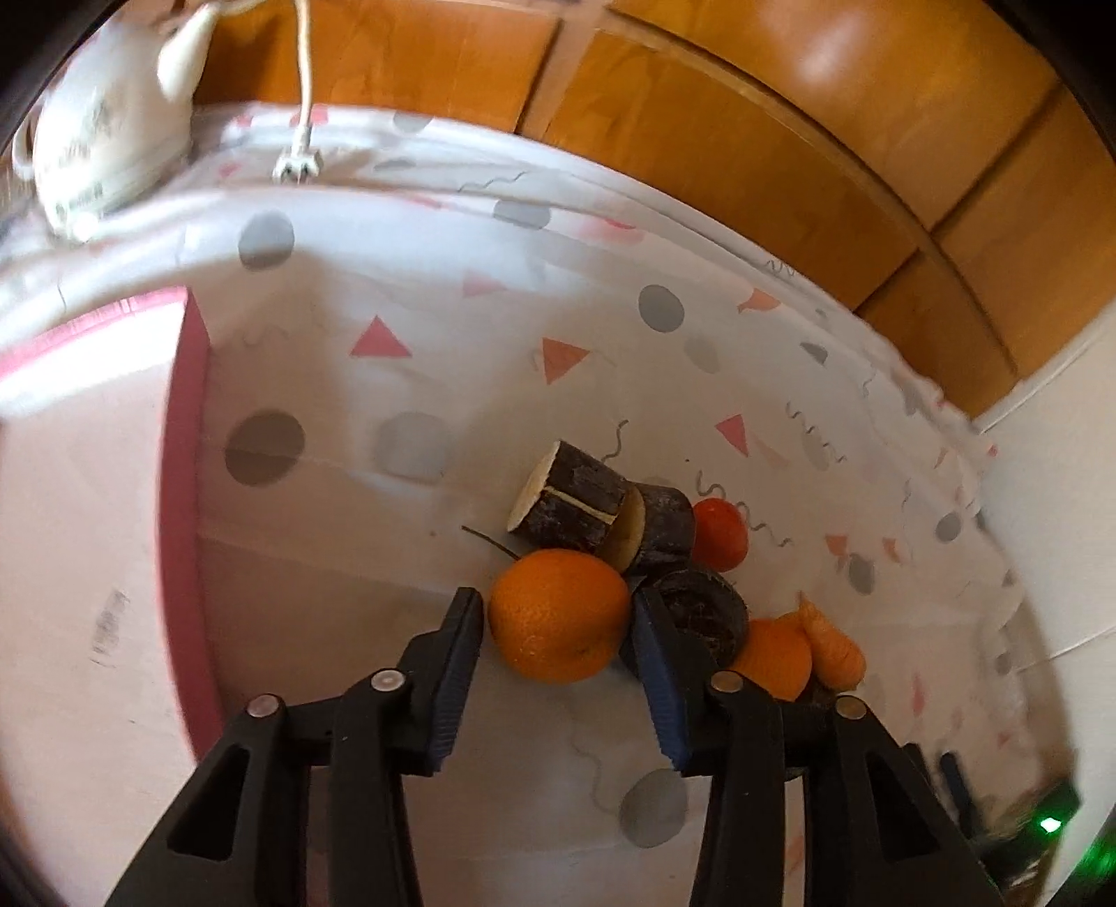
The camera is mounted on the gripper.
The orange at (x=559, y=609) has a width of 39 millimetres.
